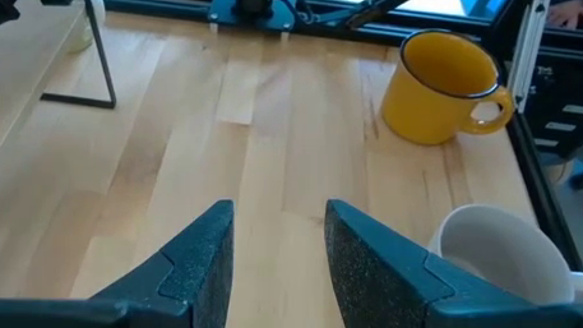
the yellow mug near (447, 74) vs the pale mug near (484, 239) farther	The yellow mug.
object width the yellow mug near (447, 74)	14 cm.
